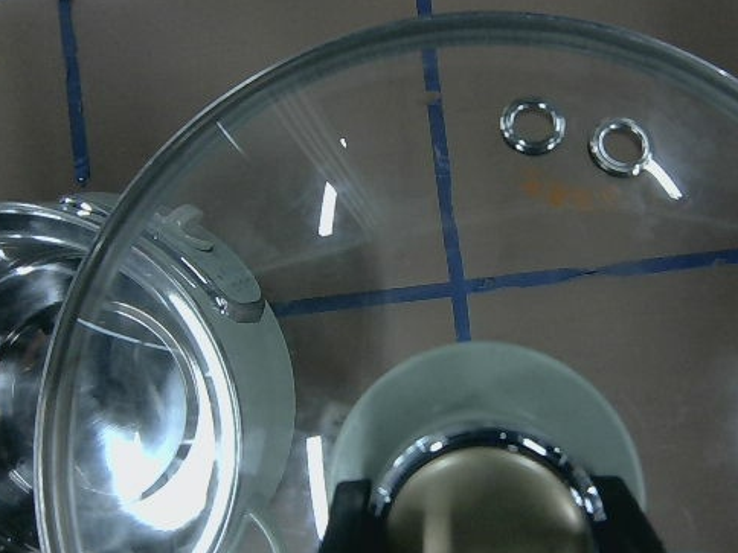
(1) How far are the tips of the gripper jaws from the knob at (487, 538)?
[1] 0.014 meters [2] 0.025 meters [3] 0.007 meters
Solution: [2] 0.025 meters
